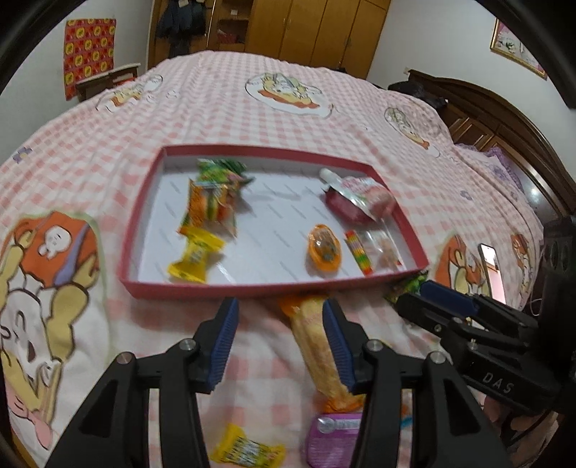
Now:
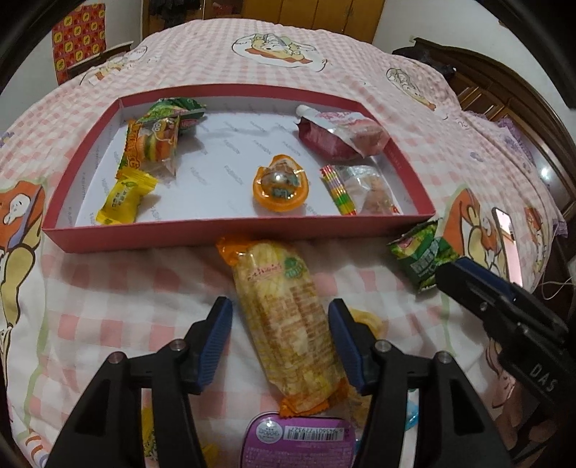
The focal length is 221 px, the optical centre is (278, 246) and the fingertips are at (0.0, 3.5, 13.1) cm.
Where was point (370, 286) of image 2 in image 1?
[382, 320]
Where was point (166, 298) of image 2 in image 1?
[238, 338]
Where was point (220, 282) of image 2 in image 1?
[280, 327]
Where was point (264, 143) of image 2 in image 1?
[299, 208]
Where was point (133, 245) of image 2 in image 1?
[210, 297]
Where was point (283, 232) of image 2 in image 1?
[325, 289]
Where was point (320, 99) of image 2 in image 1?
[339, 163]
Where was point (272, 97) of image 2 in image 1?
[300, 161]
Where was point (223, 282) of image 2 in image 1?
[282, 327]
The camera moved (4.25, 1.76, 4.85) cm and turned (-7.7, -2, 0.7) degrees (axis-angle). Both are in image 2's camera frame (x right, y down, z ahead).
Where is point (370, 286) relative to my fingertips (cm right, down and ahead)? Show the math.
Same point in image 1: (382, 320)
Lens distortion: too large to triangulate
Depth ~ 13.7 cm
Right of the camera ~ 6.2 cm
Down from the camera ~ 2.7 cm
From the fingertips = (right, down, depth) - fingertips = (6.2, 2.7, 13.7) - (0.0, 3.5, 13.1) = (6.2, -0.8, 0.6) cm
Would closing now pinch that exact spot? no
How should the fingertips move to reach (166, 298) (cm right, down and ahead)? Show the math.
Same point in image 1: (238, 338)
Lens distortion: too large to triangulate
Depth ~ 11.3 cm
Right of the camera ~ -6.5 cm
Down from the camera ~ 3.0 cm
From the fingertips = (right, down, depth) - fingertips = (-6.5, 3.0, 11.3) - (0.0, 3.5, 13.1) = (-6.5, -0.5, -1.8) cm
Would closing now pinch that exact spot? no
